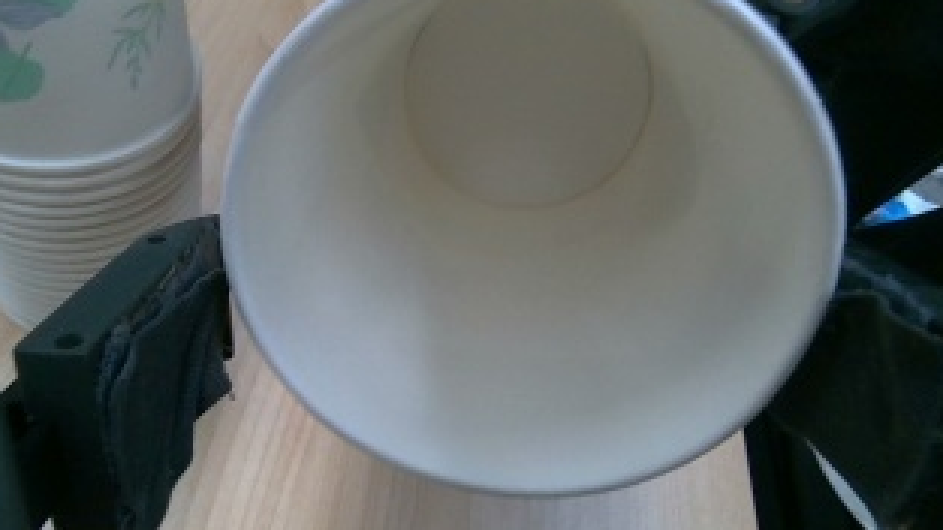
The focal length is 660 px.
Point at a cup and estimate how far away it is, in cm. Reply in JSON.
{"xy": [531, 224], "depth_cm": 14.4}
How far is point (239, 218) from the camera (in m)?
0.08
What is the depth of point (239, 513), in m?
0.21
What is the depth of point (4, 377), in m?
0.21
